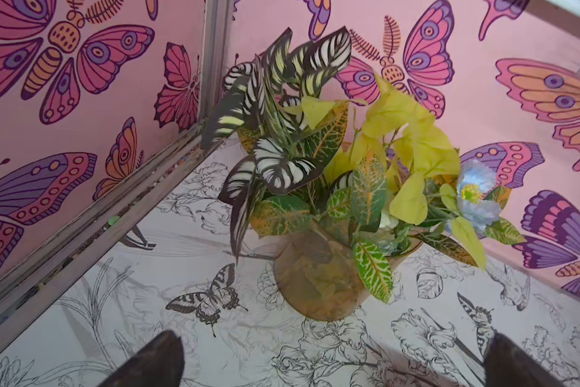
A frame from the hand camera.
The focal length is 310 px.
### Along the line the hand is pointing, how far ahead of the fingertips does the plant pot at pixel (318, 281) lie?
a: 5.4 inches b: 7.9 inches
b

### left or right of the jaws: the plant pot at pixel (318, 281)
a: right b: left
b

